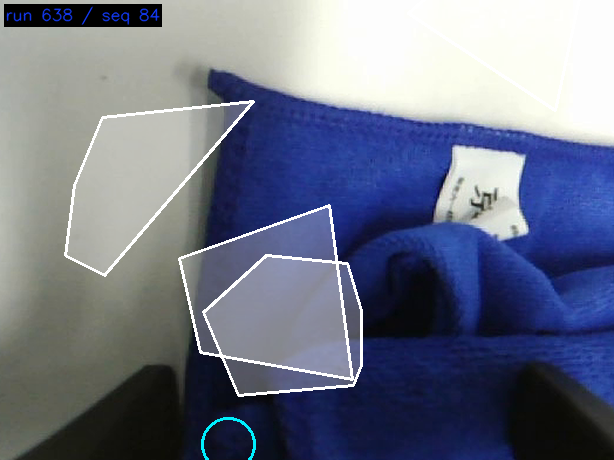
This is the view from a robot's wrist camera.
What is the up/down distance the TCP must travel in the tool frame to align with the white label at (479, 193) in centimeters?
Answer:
Up 3.3cm
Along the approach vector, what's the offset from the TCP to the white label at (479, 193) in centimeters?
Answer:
4.8cm
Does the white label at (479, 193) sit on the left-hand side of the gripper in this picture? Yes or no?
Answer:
No
